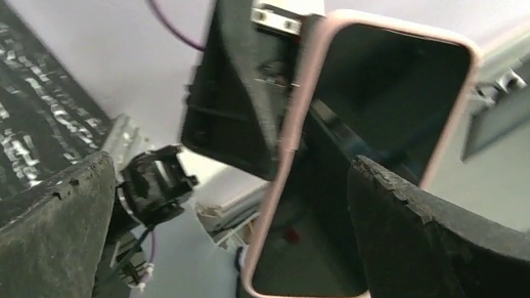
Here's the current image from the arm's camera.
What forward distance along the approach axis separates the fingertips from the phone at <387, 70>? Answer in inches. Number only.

2.0

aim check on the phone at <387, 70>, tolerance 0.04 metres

nope

